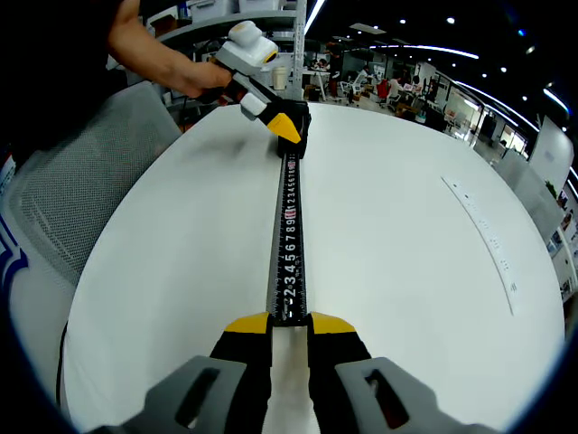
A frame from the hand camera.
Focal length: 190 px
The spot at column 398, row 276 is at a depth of 15.7 cm.
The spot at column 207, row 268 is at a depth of 15.6 cm.
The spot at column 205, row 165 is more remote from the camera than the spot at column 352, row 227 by 7.5 cm.
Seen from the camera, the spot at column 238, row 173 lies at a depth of 25.5 cm.
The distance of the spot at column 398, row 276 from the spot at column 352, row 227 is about 7.1 cm.
